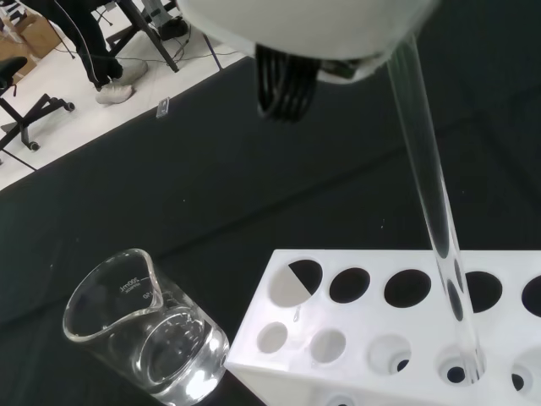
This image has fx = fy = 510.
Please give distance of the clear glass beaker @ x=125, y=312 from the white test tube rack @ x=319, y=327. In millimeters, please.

Roughly 180mm

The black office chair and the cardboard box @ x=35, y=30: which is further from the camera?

The cardboard box

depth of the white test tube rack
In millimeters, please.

Roughly 239mm

